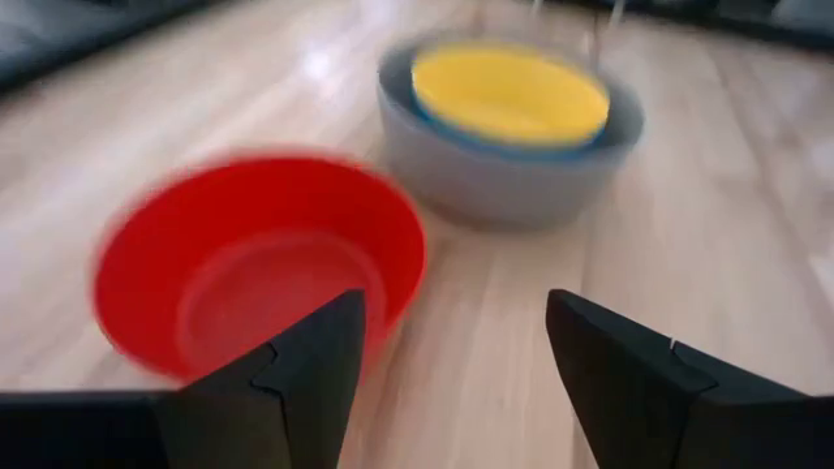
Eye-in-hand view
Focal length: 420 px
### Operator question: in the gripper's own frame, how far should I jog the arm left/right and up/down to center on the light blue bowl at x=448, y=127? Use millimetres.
right: 5 millimetres; up: 34 millimetres

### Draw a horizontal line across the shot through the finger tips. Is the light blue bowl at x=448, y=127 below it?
no

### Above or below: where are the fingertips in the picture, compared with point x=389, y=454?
above

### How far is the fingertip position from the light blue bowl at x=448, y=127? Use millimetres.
roughly 140 millimetres

